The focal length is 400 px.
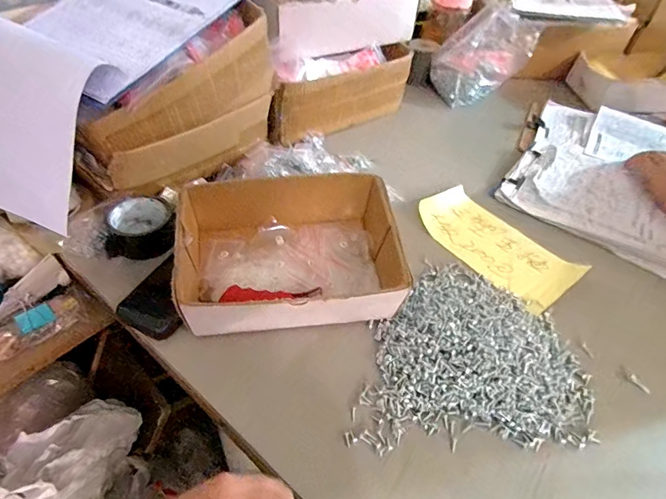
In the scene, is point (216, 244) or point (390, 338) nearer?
point (390, 338)

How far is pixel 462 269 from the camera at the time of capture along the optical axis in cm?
59.2

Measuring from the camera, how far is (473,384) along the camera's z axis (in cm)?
44.3

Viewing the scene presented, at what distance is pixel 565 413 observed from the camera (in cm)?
44.8

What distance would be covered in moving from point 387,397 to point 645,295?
0.419 metres

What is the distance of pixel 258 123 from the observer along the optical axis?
725 millimetres

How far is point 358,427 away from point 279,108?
1.843 ft

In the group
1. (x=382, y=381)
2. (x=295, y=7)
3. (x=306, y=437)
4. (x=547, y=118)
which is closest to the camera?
(x=306, y=437)

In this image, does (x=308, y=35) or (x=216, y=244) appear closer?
(x=216, y=244)

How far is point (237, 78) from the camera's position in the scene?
0.615m

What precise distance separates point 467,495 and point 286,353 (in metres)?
0.229

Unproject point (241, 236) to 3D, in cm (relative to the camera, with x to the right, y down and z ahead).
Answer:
(-13.0, -1.7, 55.6)

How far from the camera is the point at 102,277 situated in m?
0.550

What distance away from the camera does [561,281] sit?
1.936ft

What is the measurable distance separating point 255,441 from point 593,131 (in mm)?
893

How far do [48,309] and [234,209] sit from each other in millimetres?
303

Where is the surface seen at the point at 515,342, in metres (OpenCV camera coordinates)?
(0.206, 0.108, 0.477)

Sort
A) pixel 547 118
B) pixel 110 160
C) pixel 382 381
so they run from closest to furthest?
pixel 382 381, pixel 110 160, pixel 547 118

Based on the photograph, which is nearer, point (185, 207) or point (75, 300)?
point (185, 207)

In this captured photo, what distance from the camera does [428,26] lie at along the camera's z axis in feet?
3.609

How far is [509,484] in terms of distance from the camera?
39.7 cm

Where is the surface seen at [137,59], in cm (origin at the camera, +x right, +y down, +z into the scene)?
(-24.9, -23.9, 50.4)

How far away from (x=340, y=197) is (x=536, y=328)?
0.296 metres
